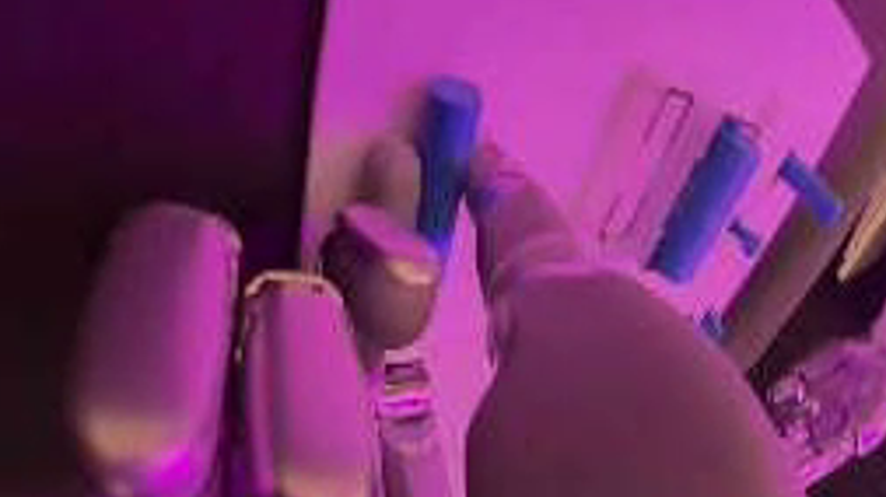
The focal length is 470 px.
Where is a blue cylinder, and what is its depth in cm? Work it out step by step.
Pixel: (723, 173)
Endpoints: (669, 277), (745, 127)
Size in the image = sqrt((745 - 669)**2 + (277 - 127)**2) = 168 px
Physical size ~ 6.3 cm
Distance from the camera = focal length * physical size / size in the image = 470 * 6.3 / 168 = 17.6 cm
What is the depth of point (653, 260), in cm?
20.6
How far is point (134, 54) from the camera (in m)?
0.08
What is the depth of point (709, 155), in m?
0.17
